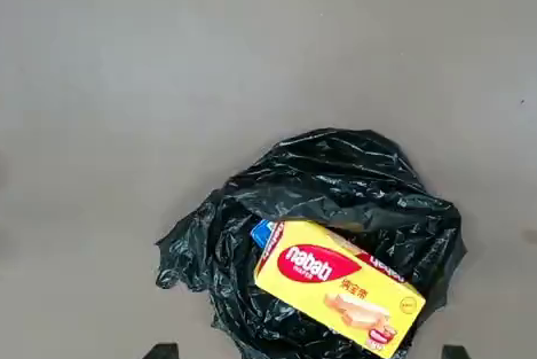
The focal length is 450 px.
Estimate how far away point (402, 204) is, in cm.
58.2
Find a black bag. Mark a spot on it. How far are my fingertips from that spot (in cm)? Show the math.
Where the fingertips would meet: pixel (312, 352), depth ≈ 15.6 cm
Black bag: pixel (350, 181), depth ≈ 57.1 cm
Ahead = object depth − fingertip depth = 57.1 − 15.6 = 41.5 cm
Right of the fingertips ≈ 2.7 cm
Down from the fingertips ≈ -8.4 cm
Straight-line distance = √(ahead² + right² + down²) = √(41.5² + 2.7² + (-8.4)²) = 42.4 cm
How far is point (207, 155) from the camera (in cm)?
60.2
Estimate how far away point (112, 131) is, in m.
0.594
